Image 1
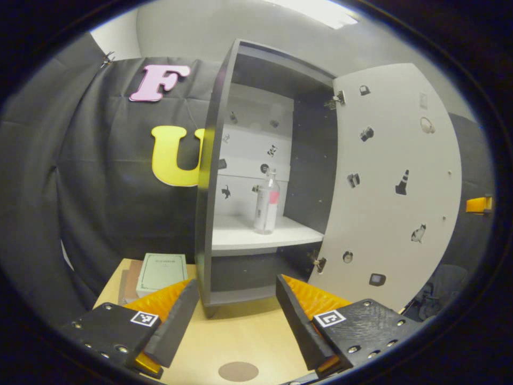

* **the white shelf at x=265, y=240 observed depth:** 0.44m.
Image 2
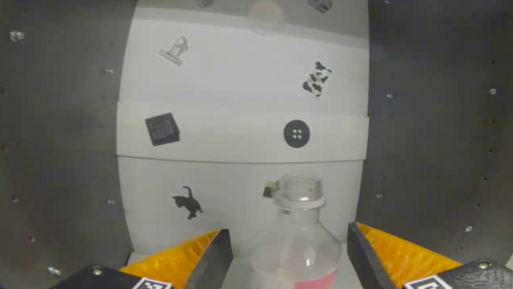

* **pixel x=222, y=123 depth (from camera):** 0.34m.
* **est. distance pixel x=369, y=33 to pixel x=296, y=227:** 0.38m.
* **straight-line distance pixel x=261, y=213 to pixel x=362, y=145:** 0.20m.
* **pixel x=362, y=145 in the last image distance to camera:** 0.39m.
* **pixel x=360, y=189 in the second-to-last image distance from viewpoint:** 0.41m.
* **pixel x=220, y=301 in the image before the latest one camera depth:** 0.39m.
